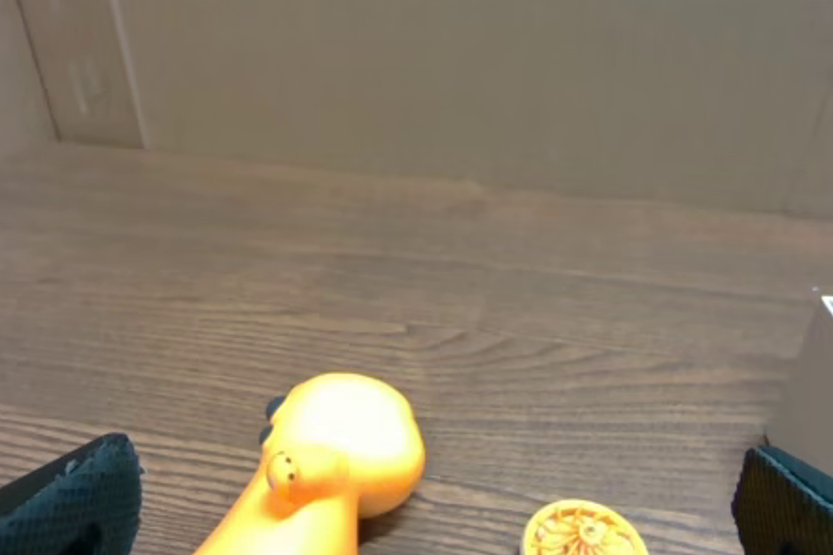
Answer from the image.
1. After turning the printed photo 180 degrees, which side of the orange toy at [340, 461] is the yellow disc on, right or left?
Left
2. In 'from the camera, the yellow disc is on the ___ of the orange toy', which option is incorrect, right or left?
Left
